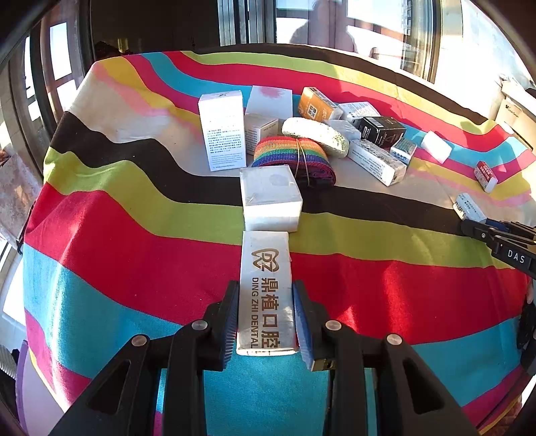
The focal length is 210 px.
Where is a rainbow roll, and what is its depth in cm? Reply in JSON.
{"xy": [291, 156], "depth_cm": 17.2}
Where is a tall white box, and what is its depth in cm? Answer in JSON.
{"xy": [222, 130], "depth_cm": 18.2}
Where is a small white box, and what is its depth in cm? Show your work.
Location: (270, 198)
Edge pixels: (242, 201), (301, 197)
Span in the image = sqrt((301 - 242)^2 + (201 - 197)^2) = 59 px
True span: about 3.9 cm
Distance from the camera = focal length * true span / span in the image = 210 * 3.9 / 59 = 13.9 cm
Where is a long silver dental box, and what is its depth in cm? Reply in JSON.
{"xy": [266, 291], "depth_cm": 11.0}
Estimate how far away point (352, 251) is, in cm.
14.5
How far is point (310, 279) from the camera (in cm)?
13.2
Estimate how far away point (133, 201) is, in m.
0.14
